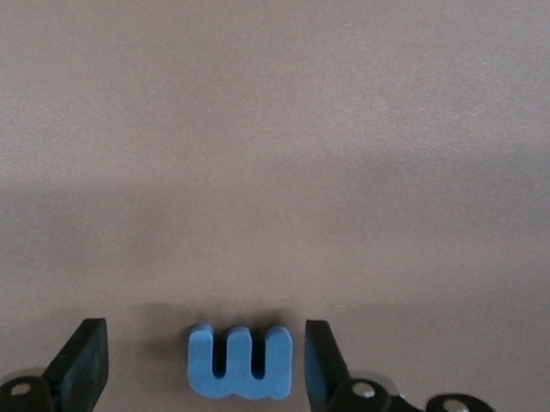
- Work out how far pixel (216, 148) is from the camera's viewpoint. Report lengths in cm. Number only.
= 16.8
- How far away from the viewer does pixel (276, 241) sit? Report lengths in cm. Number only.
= 17.3
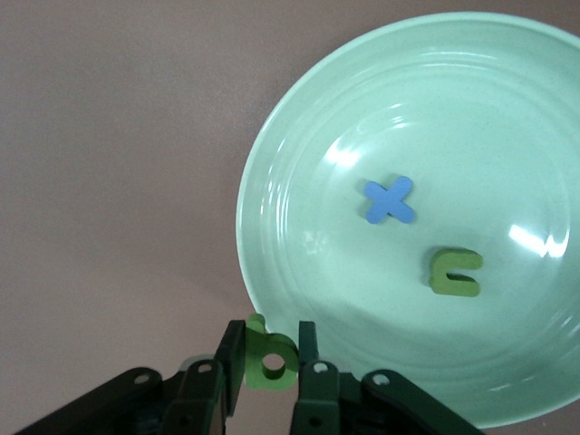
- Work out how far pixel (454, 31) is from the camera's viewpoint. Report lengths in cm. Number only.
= 15.9
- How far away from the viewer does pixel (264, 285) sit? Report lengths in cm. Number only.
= 19.5
